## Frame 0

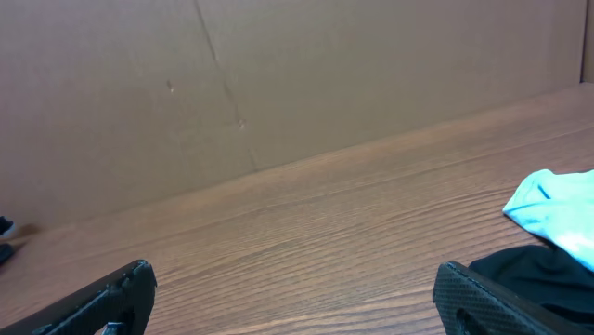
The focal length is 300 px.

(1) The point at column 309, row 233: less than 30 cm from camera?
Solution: No.
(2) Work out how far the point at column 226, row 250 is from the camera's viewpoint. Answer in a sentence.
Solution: The picture puts the point at column 226, row 250 at a depth of 43.6 cm.
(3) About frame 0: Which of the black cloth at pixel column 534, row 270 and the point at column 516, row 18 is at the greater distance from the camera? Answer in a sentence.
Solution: Of the black cloth at pixel column 534, row 270 and the point at column 516, row 18, the one with the larger depth is the point at column 516, row 18.
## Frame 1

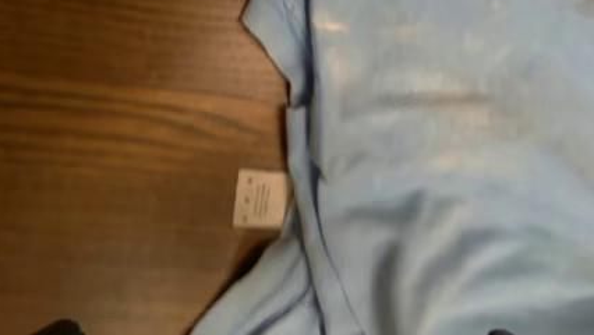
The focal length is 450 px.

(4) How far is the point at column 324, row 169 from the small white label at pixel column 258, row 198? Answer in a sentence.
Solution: The vector from the point at column 324, row 169 to the small white label at pixel column 258, row 198 has a length of 3.2 cm.
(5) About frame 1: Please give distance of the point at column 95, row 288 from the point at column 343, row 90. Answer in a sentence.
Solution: The segment joining the point at column 95, row 288 and the point at column 343, row 90 has a length of 13.9 cm.
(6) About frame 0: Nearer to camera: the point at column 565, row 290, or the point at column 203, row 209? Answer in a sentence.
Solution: Between the point at column 203, row 209 and the point at column 565, row 290, the nearer to the camera turns out to be the point at column 565, row 290.
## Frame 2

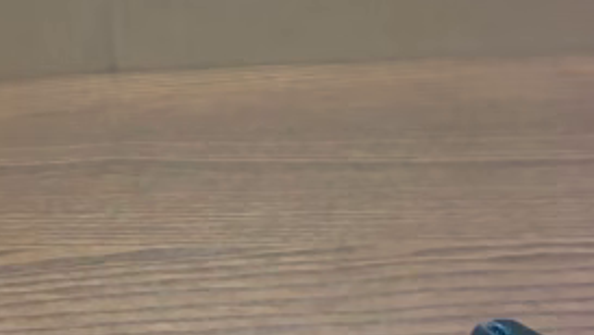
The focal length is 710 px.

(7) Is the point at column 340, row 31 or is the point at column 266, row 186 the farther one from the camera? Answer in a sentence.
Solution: Of the two, the point at column 340, row 31 and the point at column 266, row 186, the farther is the point at column 340, row 31.
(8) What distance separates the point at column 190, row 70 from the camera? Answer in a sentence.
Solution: Looking through the camera, the point at column 190, row 70 is about 62.5 cm away.
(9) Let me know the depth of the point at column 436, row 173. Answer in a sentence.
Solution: From where the picture was taken, the point at column 436, row 173 is about 48.6 cm away.
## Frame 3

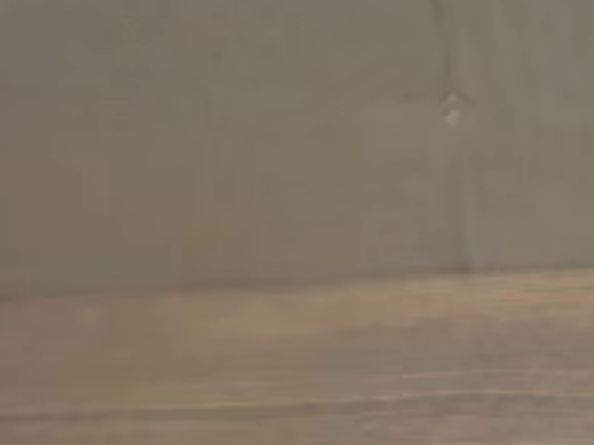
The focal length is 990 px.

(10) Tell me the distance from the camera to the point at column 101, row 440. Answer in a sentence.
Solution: Measured from the camera, the point at column 101, row 440 is 52.7 cm away.
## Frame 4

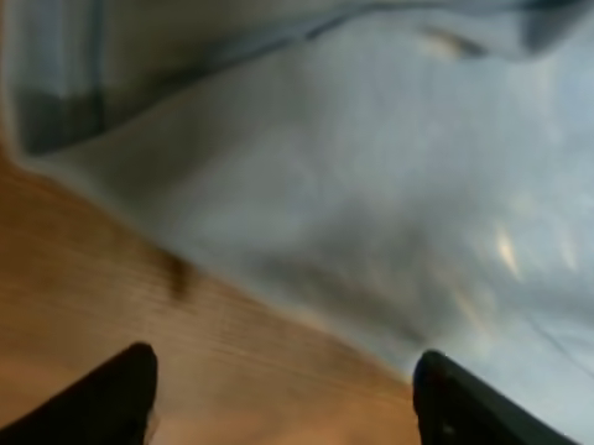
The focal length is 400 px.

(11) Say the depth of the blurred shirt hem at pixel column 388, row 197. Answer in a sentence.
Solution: The blurred shirt hem at pixel column 388, row 197 lies at roughly 9.7 cm from the camera.
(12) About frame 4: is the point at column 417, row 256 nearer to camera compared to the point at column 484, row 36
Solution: No.
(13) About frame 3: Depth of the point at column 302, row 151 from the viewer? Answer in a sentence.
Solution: The camera's distance to the point at column 302, row 151 comes out to 63.9 cm.
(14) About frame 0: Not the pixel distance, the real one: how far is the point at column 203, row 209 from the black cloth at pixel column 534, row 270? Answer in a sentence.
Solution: The vector from the point at column 203, row 209 to the black cloth at pixel column 534, row 270 has a length of 49.5 cm.
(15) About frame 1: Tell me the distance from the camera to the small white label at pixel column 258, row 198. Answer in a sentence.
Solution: The scene depth at the small white label at pixel column 258, row 198 is 20.0 cm.
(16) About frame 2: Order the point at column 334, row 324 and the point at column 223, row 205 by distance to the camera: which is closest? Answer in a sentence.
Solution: Out of the point at column 334, row 324 and the point at column 223, row 205, closest to the camera is the point at column 334, row 324.
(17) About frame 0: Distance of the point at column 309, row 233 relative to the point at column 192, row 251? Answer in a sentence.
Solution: Taking depth into account, the point at column 192, row 251 and the point at column 309, row 233 are 18.3 cm apart.
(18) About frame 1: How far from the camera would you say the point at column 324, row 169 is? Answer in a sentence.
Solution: The scene depth at the point at column 324, row 169 is 20.1 cm.
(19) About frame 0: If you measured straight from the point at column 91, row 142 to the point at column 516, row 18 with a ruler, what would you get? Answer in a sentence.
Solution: The vector from the point at column 91, row 142 to the point at column 516, row 18 has a length of 84.5 cm.
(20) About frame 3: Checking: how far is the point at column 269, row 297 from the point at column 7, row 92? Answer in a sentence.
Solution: A straight line from the point at column 269, row 297 to the point at column 7, row 92 would be 20.9 cm long.
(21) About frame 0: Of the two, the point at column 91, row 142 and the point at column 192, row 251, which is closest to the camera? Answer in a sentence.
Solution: Comparing how far the point at column 91, row 142 and the point at column 192, row 251 are from the camera, the nearer is the point at column 192, row 251.
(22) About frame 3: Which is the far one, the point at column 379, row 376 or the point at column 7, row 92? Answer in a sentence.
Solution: Comparing the point at column 7, row 92 and the point at column 379, row 376, the more distant object is the point at column 7, row 92.
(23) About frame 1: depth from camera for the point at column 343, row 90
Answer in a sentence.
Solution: Looking through the camera, the point at column 343, row 90 is about 19.4 cm away.
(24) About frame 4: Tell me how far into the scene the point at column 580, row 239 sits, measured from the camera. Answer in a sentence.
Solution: The camera is separated from the point at column 580, row 239 by 10.4 cm.
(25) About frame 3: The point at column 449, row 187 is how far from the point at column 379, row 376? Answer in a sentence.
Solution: distance from the point at column 379, row 376 to the point at column 449, row 187 is roughly 14.7 cm
